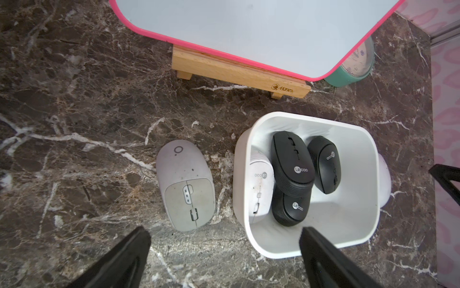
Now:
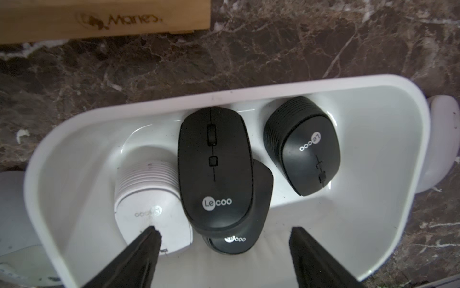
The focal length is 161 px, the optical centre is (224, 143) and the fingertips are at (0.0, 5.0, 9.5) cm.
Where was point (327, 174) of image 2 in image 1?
[337, 179]
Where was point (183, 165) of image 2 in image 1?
[280, 152]
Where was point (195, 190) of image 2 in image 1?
[289, 163]
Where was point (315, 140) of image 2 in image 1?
[333, 155]
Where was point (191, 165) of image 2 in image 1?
[285, 152]
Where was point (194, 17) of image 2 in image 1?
[301, 93]
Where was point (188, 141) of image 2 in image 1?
[281, 142]
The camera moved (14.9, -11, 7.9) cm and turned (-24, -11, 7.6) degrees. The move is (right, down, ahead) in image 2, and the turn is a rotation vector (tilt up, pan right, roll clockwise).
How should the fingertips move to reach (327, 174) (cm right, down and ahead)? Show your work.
In image 1: (337, 179)
Lens distortion: small
Corrected for the turn = (337, 179) rotated by (24, 11, -7.6) degrees = (393, 90)
Shift in y = 90 - 174 = -84 px
Pixels from centre = 90 - 143 = -53 px
Depth = (focal length × move down - pixels from centre × move ahead) / shift = (161 × (-11) - (-53) × 7.9) / (-84) = (-1771 - (-418.7)) / (-84) = -1352.3 / (-84) = 16.1 cm
Right of the camera ≈ 10.3 cm
Down from the camera ≈ 2.9 cm
From the fingertips = (right, down, depth) - fingertips = (10.3, 2.9, 16.1) - (0.0, 5.0, 9.5) = (10.3, -2.1, 6.6) cm
If I closed now, would that point be between the fingertips? no
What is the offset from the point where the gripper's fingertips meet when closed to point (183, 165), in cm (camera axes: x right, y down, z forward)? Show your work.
In image 1: (280, 152)
Lens distortion: small
Corrected for the turn = (280, 152) rotated by (24, 11, -7.6) degrees = (320, 68)
Shift in x = 320 - 183 = 137 px
Pixels from centre = 320 - 224 = 96 px
Depth = (focal length × move right - pixels from centre × move ahead) / shift = (161 × 14.9 - 96 × 7.9) / 137 = (2398.9 - 758.4) / 137 = 1640.5 / 137 = 12.0 cm
Right of the camera = (x - centre x) × depth / focal length = (183 - 224) × 12.0 / 161 = -3.1 cm
Down from the camera = (y - centre y) × depth / focal length = (165 - 143) × 12.0 / 161 = 1.6 cm
From the fingertips = (right, down, depth) - fingertips = (-3.1, 1.6, 12.0) - (0.0, 5.0, 9.5) = (-3.1, -3.4, 2.5) cm
If I closed now, would that point be between the fingertips? no
